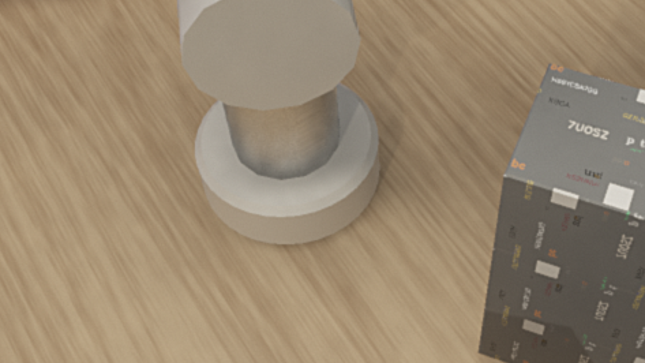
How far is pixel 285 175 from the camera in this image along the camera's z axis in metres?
0.509

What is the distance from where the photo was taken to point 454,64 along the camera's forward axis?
597mm

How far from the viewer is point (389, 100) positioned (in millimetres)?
584

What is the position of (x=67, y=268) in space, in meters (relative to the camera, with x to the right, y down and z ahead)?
(-0.134, 0.046, 0.531)

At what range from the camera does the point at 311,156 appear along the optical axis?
50.3cm

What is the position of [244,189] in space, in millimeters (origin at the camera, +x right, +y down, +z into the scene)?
(-40, 4, 510)

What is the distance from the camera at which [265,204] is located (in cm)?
50.4

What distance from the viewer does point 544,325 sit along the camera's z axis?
434 millimetres

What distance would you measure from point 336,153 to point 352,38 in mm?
114

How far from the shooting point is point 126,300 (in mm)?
517

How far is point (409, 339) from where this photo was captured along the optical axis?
0.492 m

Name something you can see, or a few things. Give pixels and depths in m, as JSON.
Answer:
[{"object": "box", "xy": [625, 236], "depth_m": 0.356}]
